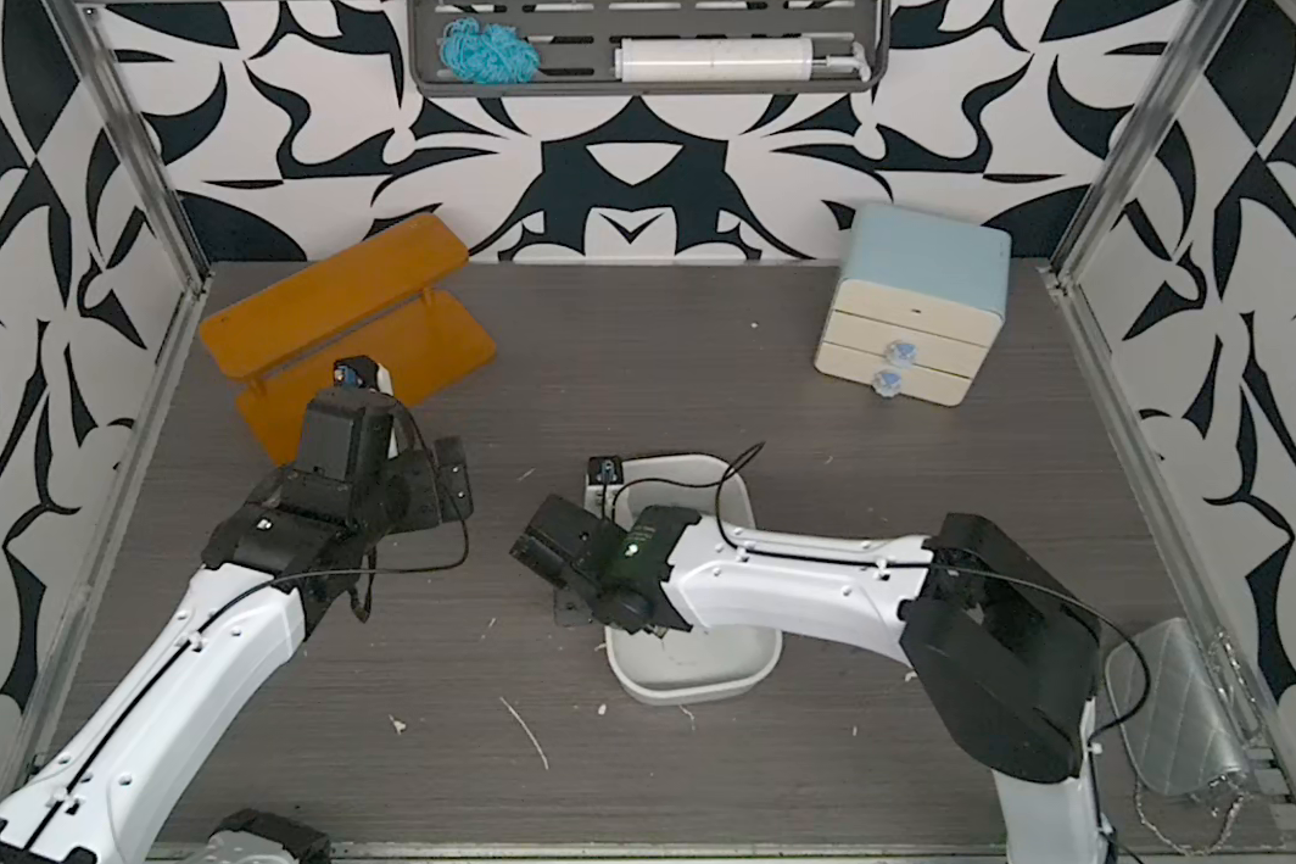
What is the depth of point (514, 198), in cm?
118.9
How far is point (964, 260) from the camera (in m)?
1.020
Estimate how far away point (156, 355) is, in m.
1.187
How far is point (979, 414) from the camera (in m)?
1.078
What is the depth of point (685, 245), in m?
1.239
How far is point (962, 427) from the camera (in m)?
1.067
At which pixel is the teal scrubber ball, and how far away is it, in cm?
(473, 48), 92.1 cm
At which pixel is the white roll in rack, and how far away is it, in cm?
(635, 60), 91.7 cm
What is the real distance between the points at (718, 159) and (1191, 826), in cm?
82.0
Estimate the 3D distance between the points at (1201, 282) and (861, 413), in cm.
38.6
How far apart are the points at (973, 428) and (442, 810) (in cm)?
69.9
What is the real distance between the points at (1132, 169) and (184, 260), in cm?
119.4
